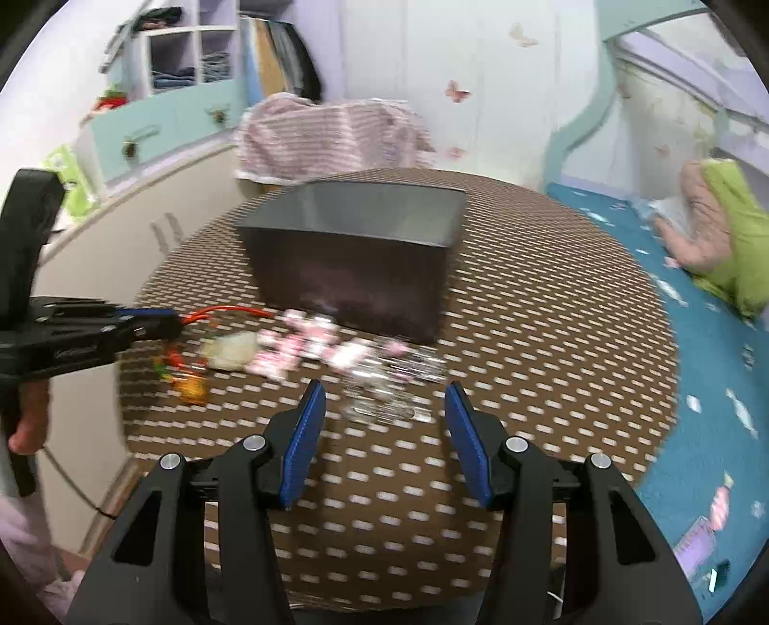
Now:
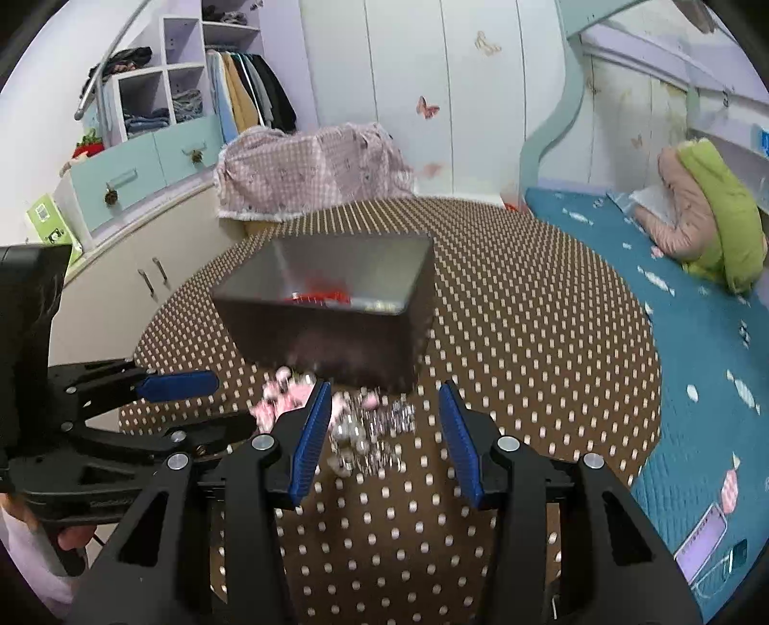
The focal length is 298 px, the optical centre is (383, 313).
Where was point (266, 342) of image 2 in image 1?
[285, 280]
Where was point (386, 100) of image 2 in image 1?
[415, 79]
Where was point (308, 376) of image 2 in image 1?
[326, 320]
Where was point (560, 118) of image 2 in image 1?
[588, 117]
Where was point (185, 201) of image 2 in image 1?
[204, 159]
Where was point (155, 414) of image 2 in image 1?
[156, 352]
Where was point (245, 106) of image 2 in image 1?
[273, 72]
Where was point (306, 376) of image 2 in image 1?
[324, 319]
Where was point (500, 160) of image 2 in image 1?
[524, 152]
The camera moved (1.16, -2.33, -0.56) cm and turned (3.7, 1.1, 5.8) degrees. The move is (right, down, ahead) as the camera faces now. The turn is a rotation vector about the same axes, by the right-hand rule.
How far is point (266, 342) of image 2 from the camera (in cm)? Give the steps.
Match in image 1: (285, 280)
Lens distortion: too large to triangulate
Depth by eye ≈ 19.4 cm
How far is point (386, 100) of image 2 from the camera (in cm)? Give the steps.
Match in image 1: (415, 79)
Lens distortion: too large to triangulate
Depth by eye ≈ 128.1 cm
